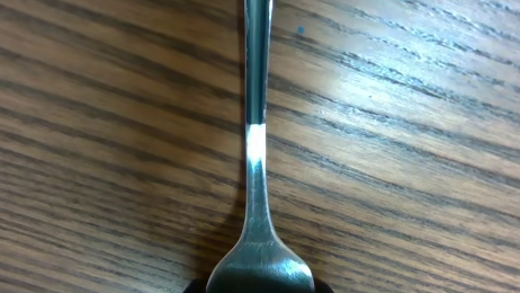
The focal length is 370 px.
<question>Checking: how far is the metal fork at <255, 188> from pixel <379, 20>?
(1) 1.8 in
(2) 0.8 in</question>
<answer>(1)</answer>
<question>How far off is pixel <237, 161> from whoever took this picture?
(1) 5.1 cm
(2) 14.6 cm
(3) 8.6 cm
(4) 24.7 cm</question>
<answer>(3)</answer>
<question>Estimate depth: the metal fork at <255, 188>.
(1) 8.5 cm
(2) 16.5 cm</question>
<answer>(1)</answer>
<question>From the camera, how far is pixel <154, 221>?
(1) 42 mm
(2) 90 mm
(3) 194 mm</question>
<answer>(2)</answer>
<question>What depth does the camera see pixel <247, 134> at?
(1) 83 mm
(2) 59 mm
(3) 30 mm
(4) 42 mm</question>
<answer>(1)</answer>
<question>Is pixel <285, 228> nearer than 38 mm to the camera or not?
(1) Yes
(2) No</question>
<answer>(2)</answer>
